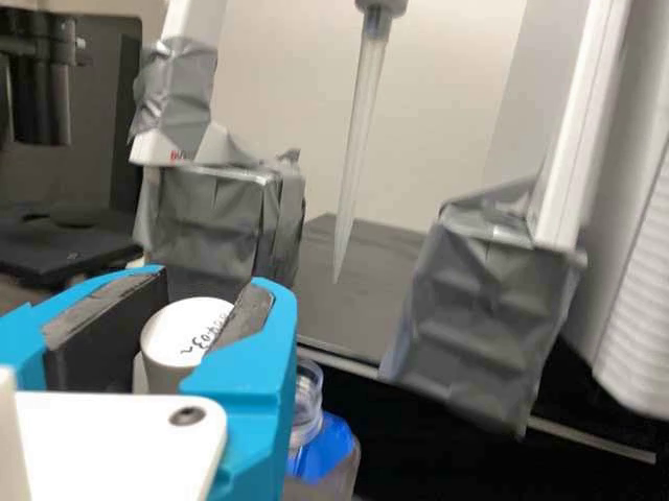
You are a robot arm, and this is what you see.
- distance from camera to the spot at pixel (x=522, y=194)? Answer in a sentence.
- Its depth is about 32.7 centimeters.
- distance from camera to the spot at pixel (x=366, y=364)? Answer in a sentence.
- Its depth is about 33.7 centimeters.
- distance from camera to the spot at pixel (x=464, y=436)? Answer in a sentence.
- Its depth is about 31.9 centimeters.
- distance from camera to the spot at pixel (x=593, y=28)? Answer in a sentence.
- Its depth is about 24.3 centimeters.
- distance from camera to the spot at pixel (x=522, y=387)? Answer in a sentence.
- Its depth is about 27.3 centimeters.
